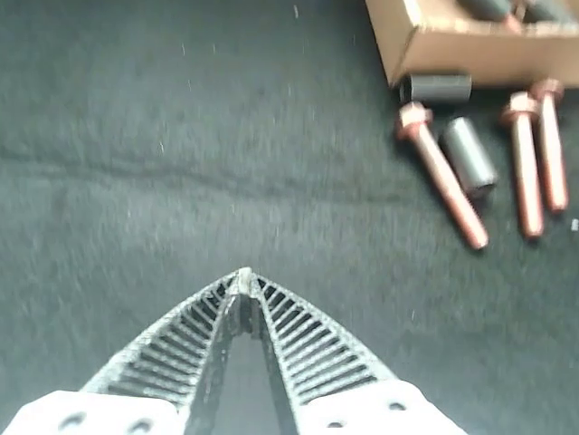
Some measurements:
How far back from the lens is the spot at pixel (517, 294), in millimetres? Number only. 184
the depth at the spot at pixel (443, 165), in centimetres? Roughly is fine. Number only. 20
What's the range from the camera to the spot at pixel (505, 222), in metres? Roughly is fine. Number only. 0.20
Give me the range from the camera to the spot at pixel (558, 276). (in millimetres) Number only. 189
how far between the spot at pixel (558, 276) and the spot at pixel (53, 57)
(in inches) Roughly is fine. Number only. 11
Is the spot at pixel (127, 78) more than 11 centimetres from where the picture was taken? yes
